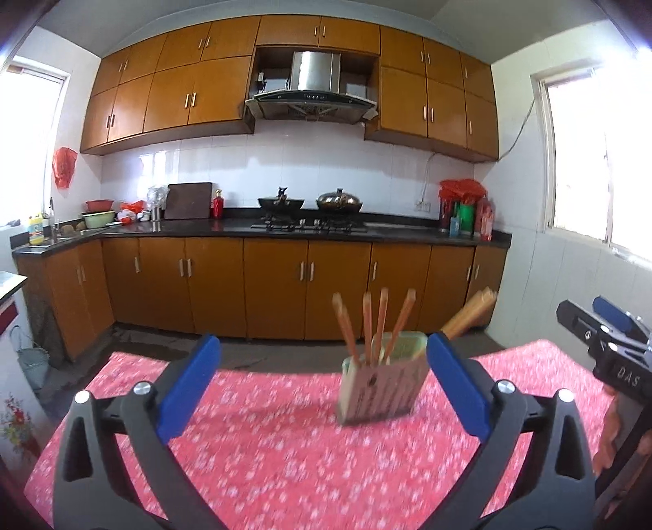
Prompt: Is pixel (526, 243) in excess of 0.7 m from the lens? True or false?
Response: True

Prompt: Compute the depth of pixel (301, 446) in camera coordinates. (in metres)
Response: Approx. 0.30 m

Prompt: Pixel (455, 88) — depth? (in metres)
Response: Approx. 1.40 m

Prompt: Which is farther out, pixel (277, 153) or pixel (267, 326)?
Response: Pixel (277, 153)

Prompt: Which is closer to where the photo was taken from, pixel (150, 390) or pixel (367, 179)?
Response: Pixel (150, 390)

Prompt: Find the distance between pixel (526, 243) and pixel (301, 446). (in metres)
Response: Approx. 1.90 m

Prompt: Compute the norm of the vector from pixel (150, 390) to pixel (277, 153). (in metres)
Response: Approx. 1.98 m

